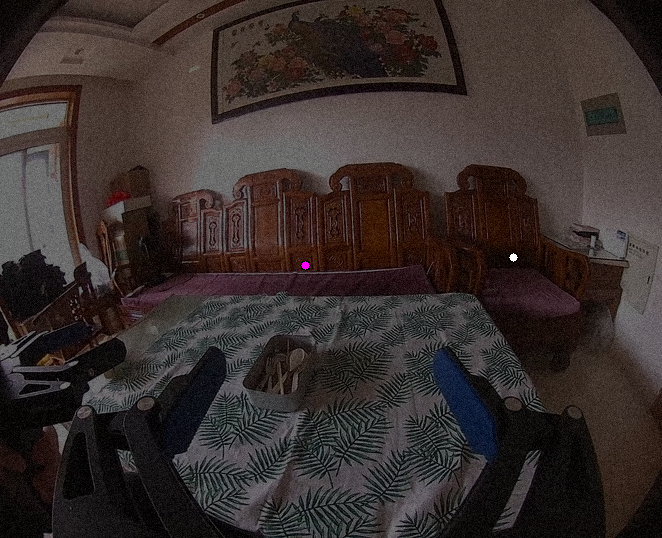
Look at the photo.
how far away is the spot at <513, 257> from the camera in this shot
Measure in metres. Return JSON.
{"estimate_m": 1.32}
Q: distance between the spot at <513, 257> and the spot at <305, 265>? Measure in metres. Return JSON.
{"estimate_m": 1.37}
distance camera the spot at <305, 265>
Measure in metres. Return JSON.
{"estimate_m": 1.64}
